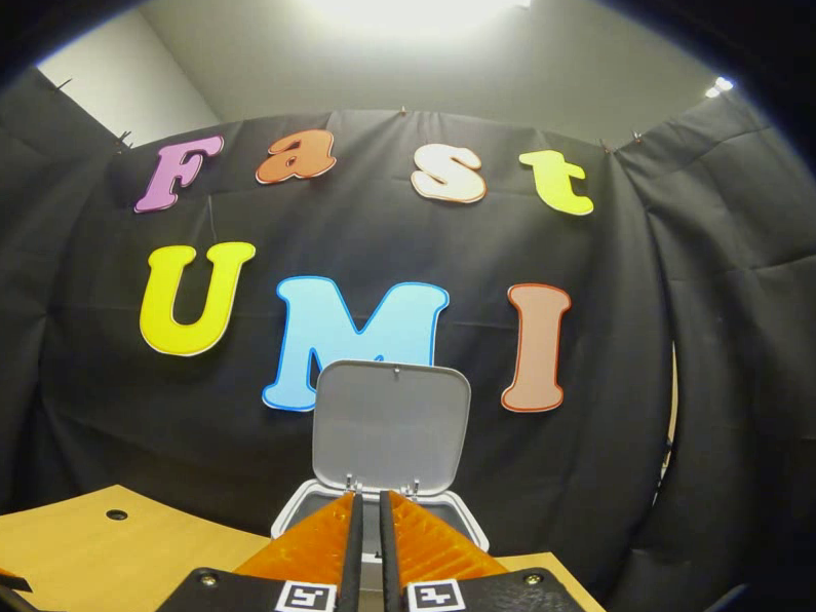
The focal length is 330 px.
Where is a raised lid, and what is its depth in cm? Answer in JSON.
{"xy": [392, 426], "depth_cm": 39.5}
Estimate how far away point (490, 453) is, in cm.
61.7
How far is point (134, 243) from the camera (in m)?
0.673
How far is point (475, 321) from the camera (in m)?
0.623
